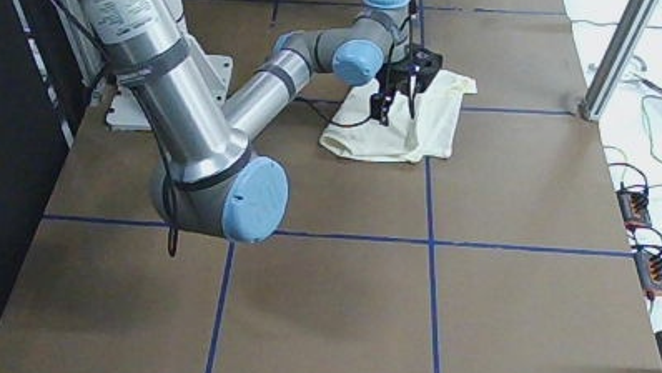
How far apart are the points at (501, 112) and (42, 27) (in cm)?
103.8
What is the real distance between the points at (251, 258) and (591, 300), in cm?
65.2
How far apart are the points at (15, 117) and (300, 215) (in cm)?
59.2
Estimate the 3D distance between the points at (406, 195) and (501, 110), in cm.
36.1
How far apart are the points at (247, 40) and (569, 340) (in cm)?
108.4
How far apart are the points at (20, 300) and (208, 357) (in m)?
0.380
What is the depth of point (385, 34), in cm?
104.0
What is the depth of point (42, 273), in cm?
118.7
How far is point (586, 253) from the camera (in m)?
1.221
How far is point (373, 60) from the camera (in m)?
1.024
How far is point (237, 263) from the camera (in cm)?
120.2
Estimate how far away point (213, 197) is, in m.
0.793
